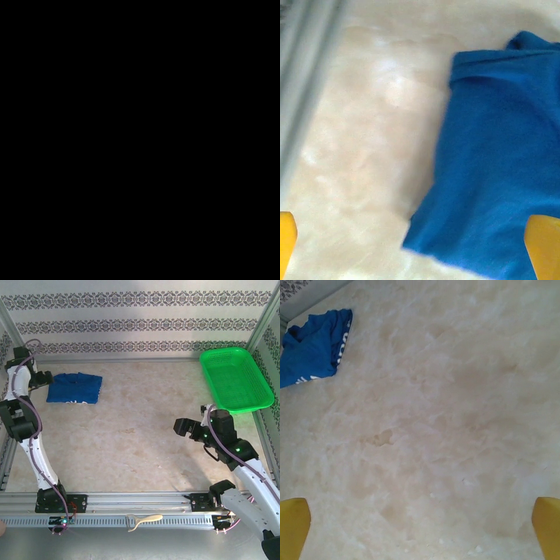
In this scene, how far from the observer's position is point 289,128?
0.179 meters

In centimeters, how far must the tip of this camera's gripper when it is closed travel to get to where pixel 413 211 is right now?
9.8

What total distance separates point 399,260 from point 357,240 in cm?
3.9

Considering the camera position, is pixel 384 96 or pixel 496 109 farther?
pixel 384 96

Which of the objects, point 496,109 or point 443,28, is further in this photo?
point 443,28

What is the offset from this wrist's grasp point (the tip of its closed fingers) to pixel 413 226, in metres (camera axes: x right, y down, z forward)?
(-0.001, 0.026, 0.069)

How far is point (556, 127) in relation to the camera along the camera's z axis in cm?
14.6

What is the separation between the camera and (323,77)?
0.587 feet

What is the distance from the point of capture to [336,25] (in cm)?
17.8

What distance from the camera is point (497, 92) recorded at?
0.152 meters

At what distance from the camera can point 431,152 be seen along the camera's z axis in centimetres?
18.7

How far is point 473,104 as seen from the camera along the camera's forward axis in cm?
15.5

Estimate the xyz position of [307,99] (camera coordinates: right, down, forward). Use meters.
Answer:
(-0.090, -0.032, 0.179)

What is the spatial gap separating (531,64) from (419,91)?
0.081m

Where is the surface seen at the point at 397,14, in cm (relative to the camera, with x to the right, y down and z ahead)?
(-1.8, -10.0, 18.1)

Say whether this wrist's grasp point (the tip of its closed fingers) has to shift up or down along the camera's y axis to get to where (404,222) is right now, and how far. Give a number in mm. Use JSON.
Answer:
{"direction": "down", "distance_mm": 33}

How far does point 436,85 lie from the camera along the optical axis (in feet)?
0.608

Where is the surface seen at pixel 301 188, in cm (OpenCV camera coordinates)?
(-9.7, 4.0, 18.1)

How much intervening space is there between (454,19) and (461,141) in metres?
0.103

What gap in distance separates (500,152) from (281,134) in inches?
6.56

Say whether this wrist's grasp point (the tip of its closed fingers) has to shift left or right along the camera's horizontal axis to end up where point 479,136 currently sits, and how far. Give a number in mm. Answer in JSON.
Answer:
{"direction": "right", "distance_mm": 43}

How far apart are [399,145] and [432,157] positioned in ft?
0.095

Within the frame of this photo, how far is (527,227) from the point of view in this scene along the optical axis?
0.096 metres

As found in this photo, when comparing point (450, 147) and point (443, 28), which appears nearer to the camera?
point (450, 147)
